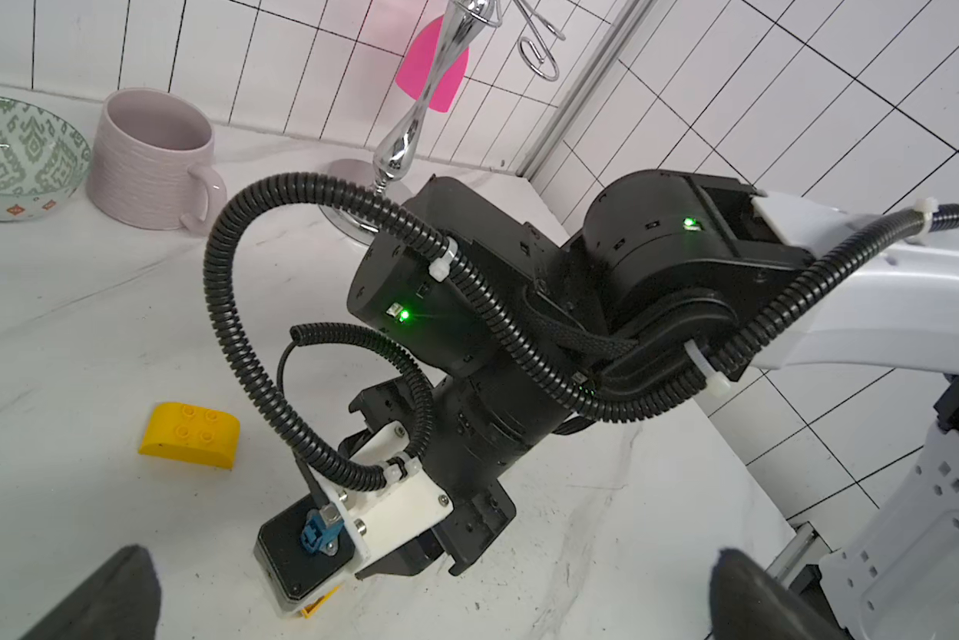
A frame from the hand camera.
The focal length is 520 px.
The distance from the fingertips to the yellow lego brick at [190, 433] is 326 mm.
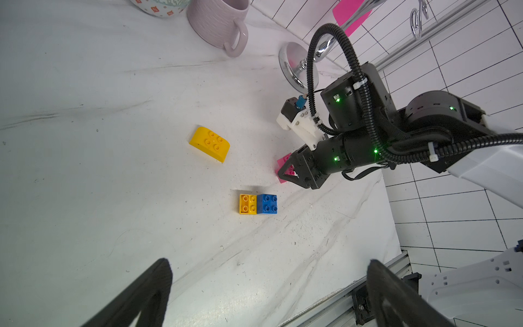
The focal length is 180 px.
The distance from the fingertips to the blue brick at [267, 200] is 227 mm.
